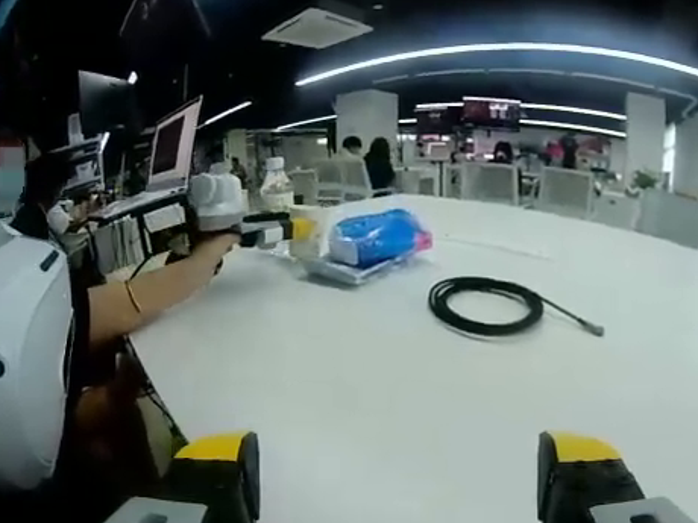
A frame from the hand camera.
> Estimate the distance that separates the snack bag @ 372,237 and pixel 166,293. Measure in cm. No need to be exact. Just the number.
29
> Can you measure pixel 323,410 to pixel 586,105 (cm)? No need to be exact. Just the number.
631
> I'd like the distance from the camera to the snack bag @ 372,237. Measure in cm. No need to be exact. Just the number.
46
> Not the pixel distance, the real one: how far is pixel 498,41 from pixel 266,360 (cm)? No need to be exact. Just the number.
450
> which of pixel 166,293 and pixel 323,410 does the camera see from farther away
pixel 166,293
